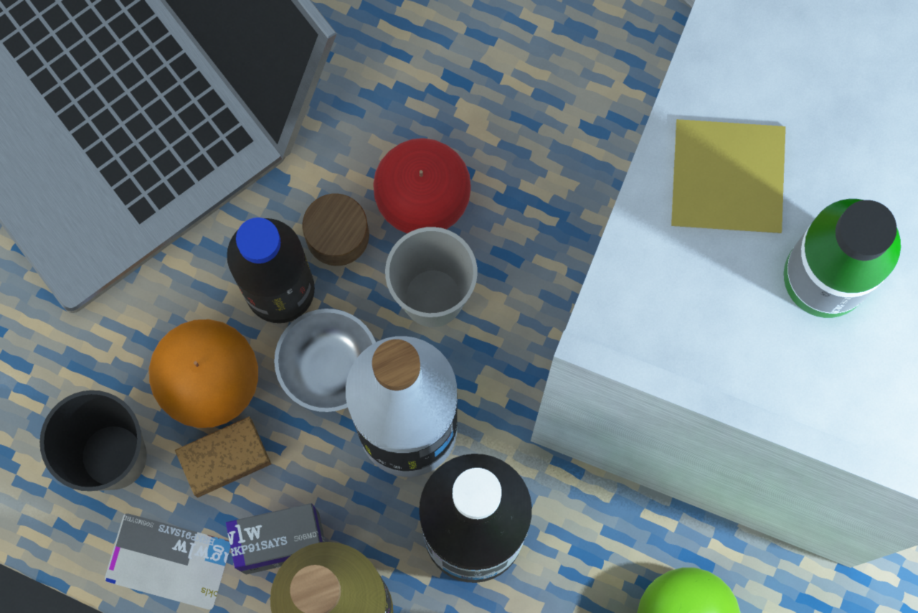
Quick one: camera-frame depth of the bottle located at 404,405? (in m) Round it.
1.3 m
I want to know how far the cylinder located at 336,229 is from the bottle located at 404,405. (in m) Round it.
0.3 m
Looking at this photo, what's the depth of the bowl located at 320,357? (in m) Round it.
1.5 m
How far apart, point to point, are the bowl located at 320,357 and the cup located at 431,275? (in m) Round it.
0.1 m
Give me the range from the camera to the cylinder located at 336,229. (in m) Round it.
1.5 m
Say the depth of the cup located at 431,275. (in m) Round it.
1.5 m
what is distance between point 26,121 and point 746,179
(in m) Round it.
0.7 m
